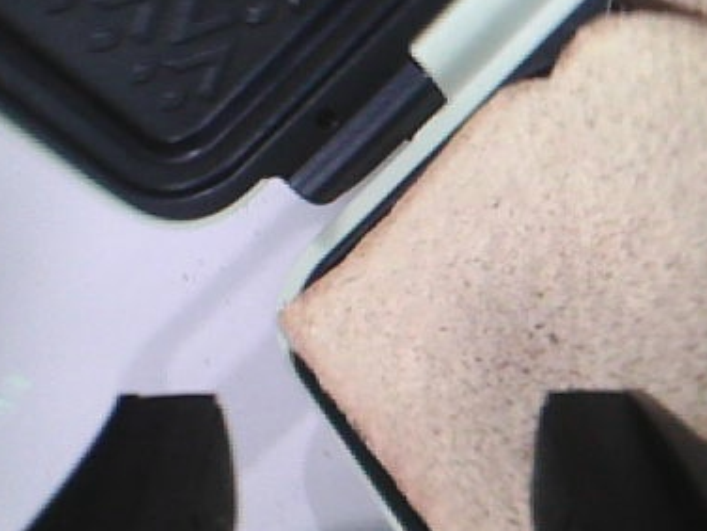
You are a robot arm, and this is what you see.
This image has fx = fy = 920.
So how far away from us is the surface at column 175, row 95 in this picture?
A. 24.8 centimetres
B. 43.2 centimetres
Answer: A
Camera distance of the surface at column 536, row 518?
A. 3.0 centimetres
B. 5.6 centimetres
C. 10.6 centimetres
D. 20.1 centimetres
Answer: C
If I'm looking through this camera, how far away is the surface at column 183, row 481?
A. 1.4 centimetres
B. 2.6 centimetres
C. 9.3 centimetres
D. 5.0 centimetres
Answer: C
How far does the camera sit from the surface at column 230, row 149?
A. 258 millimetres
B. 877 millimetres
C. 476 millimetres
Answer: A
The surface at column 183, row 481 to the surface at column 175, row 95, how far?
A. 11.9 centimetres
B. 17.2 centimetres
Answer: B
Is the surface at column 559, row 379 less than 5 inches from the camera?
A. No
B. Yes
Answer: A
